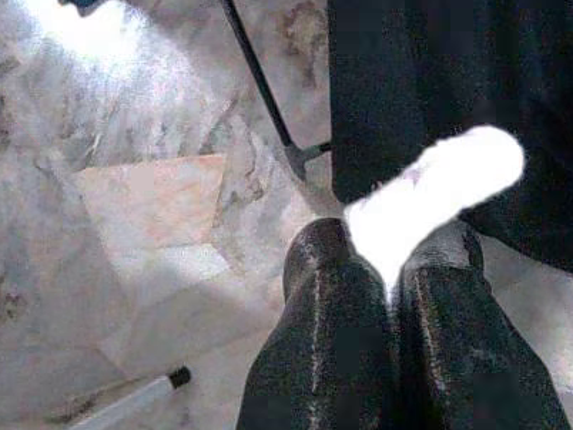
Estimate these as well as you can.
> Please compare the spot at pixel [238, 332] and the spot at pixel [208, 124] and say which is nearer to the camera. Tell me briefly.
The spot at pixel [238, 332] is closer to the camera.
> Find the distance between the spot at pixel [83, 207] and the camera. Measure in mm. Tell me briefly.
1012 millimetres, roughly.
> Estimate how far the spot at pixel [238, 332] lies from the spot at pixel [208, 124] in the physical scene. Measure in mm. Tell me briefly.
402 millimetres or so.
